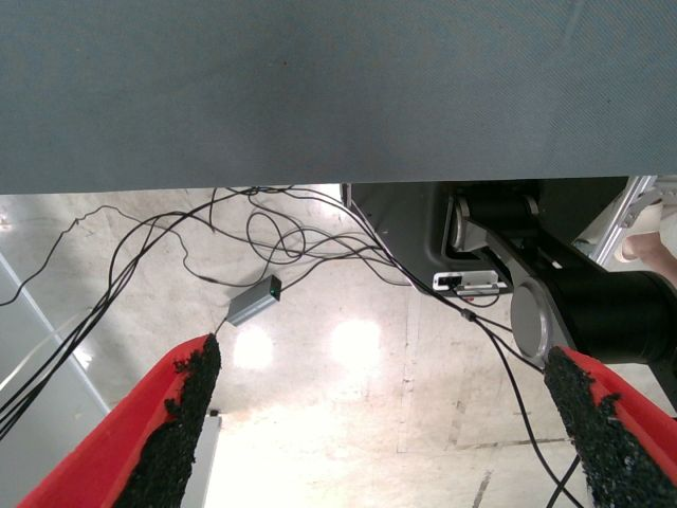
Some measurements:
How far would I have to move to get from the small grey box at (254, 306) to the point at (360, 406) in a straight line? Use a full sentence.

The 3D distance between the small grey box at (254, 306) and the point at (360, 406) comes to 0.937 meters.

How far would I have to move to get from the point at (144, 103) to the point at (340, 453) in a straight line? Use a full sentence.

The 3D distance between the point at (144, 103) and the point at (340, 453) comes to 2.462 meters.

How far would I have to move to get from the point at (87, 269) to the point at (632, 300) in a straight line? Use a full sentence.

The 3D distance between the point at (87, 269) and the point at (632, 300) comes to 1.533 meters.

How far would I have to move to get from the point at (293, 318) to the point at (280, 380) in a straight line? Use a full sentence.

The 3D distance between the point at (293, 318) and the point at (280, 380) comes to 0.428 meters.

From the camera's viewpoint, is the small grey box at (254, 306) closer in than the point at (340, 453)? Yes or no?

Yes

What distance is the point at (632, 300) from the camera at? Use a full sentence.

In this image, the depth of the point at (632, 300) is roughly 0.505 meters.

